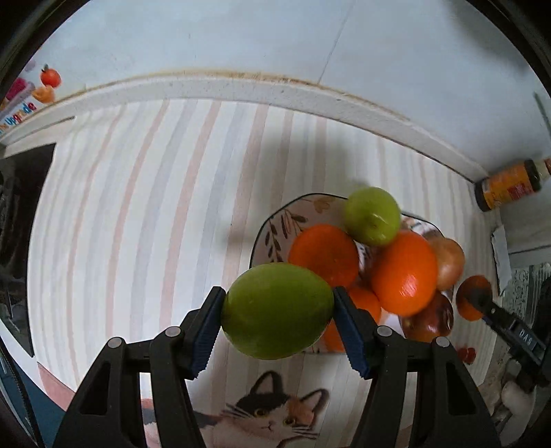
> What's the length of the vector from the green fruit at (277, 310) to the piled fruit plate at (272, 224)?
I'd say 0.110m.
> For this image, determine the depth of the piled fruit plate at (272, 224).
Approximately 0.195m.
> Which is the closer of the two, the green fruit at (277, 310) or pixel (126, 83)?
The green fruit at (277, 310) is in front.
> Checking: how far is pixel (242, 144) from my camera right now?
It's roughly 0.233m from the lens.
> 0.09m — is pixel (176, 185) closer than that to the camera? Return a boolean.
False
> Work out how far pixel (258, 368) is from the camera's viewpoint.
Looks like 0.192m.
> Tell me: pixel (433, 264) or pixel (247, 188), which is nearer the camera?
It looks like pixel (433, 264) is nearer.
